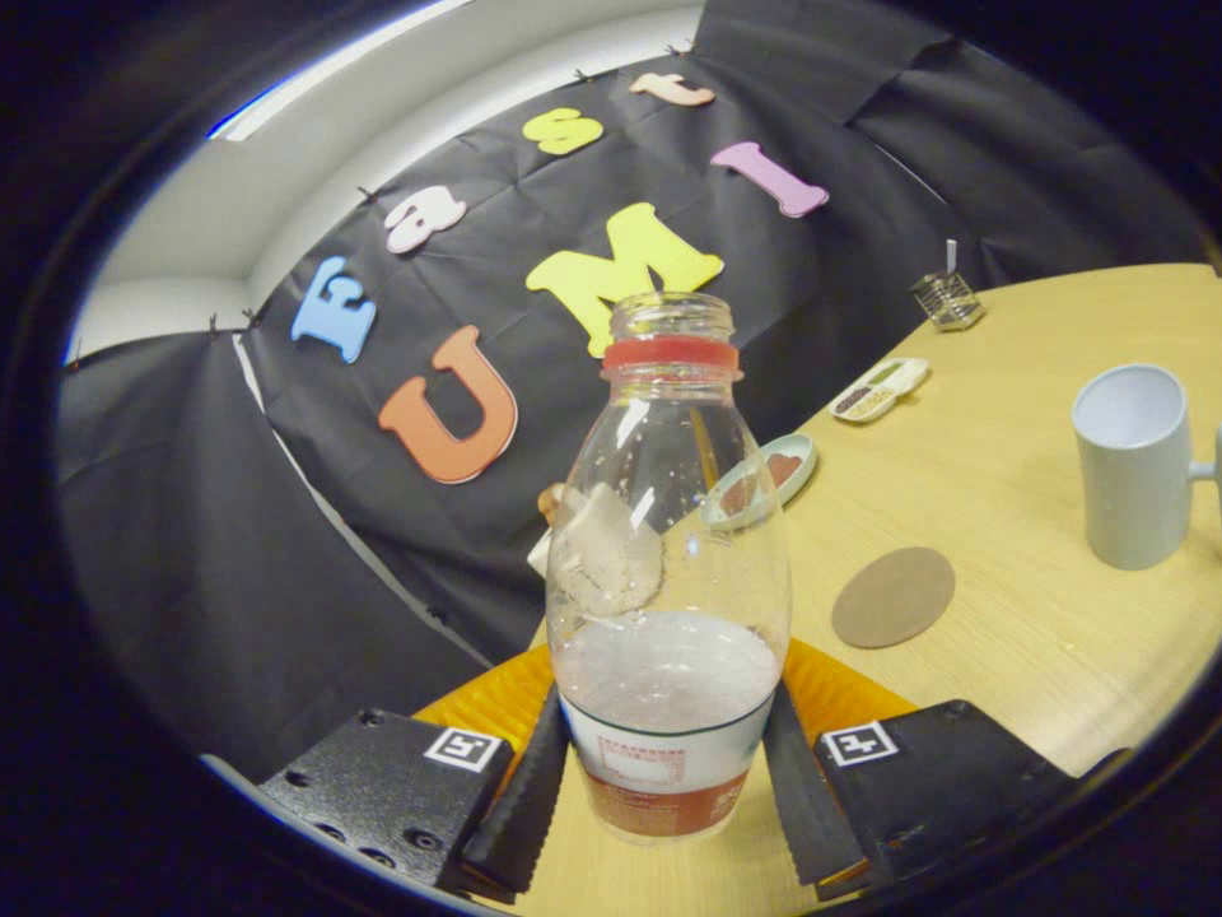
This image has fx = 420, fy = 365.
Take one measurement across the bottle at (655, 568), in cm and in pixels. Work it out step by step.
True size ≈ 5.4 cm
Edge pixels: (547, 568), (787, 568)
Apparent size = 787 - 547 = 240 px
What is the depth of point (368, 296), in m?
0.739
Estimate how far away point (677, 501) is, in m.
0.084
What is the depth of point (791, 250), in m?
0.723
